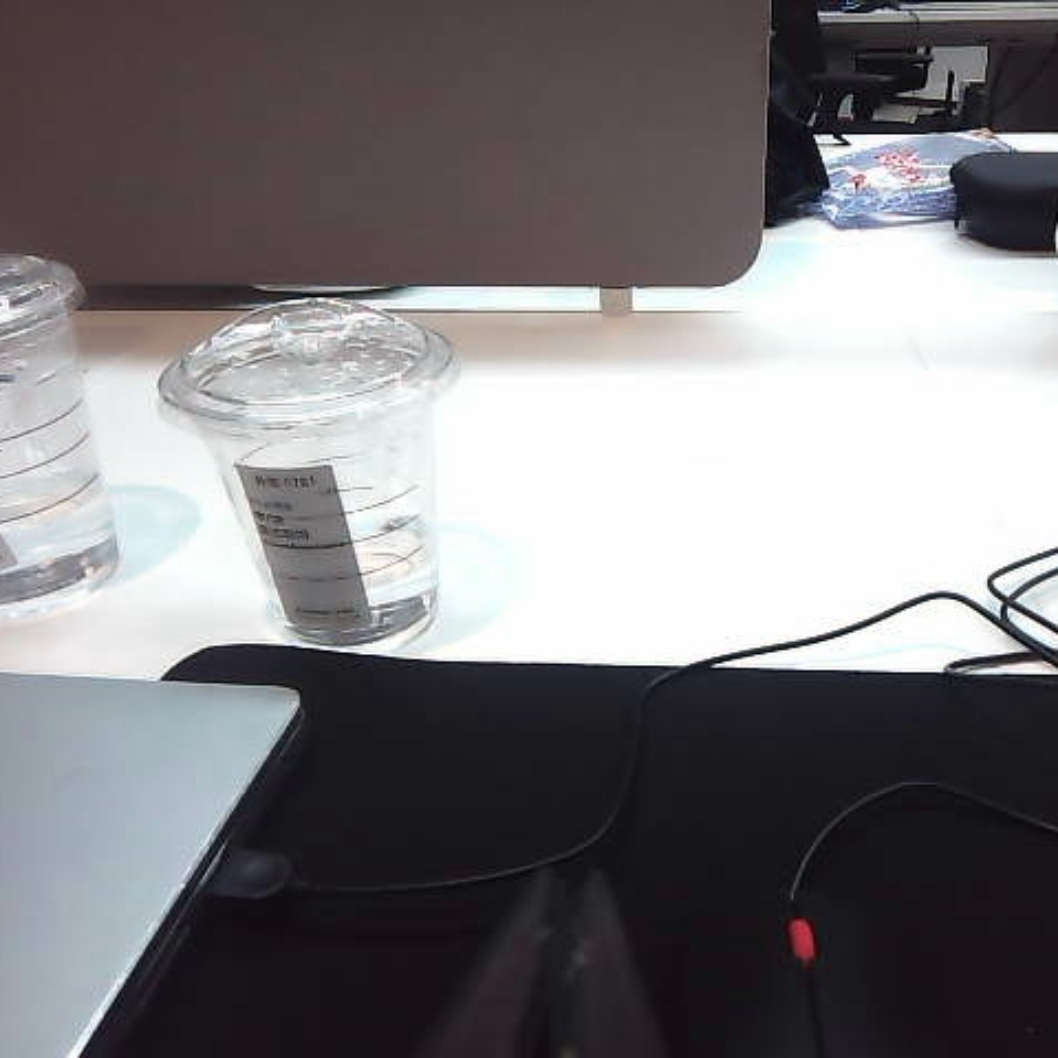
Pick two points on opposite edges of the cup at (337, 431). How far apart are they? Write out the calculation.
Physical size ≈ 12.4 cm
Opposite edges: (268, 308), (436, 608)
Size in the image = √((436 − 268)² + (608 − 308)²) = 344 px
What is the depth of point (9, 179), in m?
0.667
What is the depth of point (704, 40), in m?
0.596
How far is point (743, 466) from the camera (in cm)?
50.1
